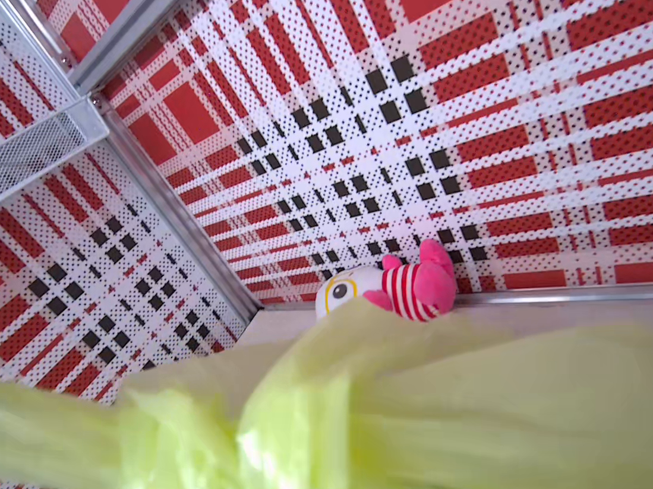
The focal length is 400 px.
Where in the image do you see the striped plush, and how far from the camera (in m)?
(393, 289), 0.488 m

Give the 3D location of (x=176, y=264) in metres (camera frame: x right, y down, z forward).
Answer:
(-0.276, 0.037, 0.724)

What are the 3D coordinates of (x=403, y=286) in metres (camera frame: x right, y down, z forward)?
(0.092, 0.048, 0.483)

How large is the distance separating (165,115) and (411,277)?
0.42 meters

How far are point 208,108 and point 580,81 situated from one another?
42.9cm

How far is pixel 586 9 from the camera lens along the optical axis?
32.9cm

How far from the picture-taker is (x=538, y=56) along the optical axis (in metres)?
0.36

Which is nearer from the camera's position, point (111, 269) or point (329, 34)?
point (329, 34)

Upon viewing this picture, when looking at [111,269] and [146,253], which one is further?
[146,253]

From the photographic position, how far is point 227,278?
2.577 ft

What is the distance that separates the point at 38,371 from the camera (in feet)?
1.79

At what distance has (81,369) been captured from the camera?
1.921 feet

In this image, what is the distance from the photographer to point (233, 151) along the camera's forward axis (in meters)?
0.59

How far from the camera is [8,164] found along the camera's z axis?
0.52 meters

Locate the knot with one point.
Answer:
(265,474)

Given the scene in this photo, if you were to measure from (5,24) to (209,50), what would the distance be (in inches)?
13.10

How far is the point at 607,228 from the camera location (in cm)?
43.4

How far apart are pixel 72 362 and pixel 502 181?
0.63 metres

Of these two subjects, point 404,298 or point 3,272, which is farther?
point 3,272
